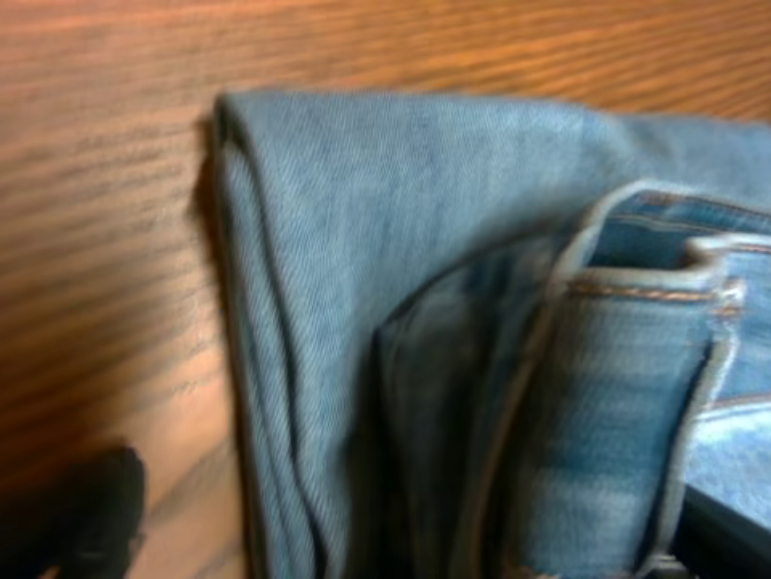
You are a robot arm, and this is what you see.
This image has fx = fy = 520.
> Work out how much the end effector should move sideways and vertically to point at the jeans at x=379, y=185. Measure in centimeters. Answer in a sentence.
Move the gripper 0.1 centimeters right and 4.4 centimeters up.
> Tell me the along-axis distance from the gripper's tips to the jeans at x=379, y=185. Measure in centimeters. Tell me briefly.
Approx. 3.8 centimeters.
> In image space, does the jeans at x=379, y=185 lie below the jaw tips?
No.
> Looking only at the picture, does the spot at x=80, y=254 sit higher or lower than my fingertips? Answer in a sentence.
The spot at x=80, y=254 is higher in the picture.
